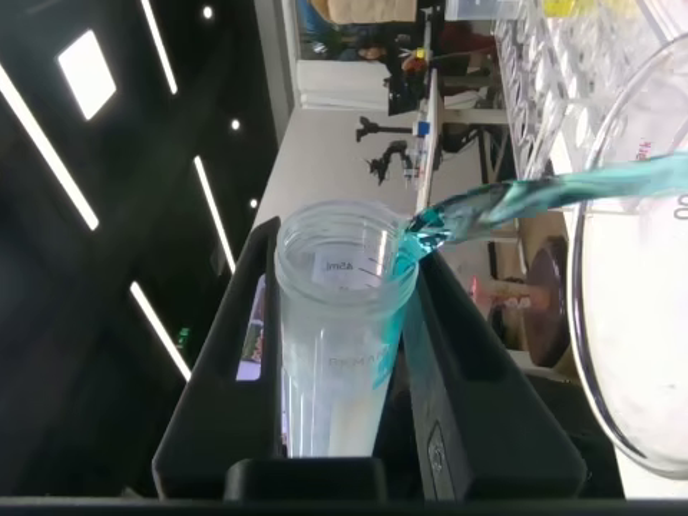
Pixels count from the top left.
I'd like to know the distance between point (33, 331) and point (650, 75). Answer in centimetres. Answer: roughly 437.8 cm
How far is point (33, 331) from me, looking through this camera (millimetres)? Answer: Estimated at 3605 mm.
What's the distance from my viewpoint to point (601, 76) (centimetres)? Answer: Close to 34.5 cm.
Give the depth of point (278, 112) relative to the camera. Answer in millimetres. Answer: Point (278, 112) sits about 6278 mm away.
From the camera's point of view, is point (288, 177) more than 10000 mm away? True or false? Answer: False.
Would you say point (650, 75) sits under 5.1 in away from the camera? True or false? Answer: False.
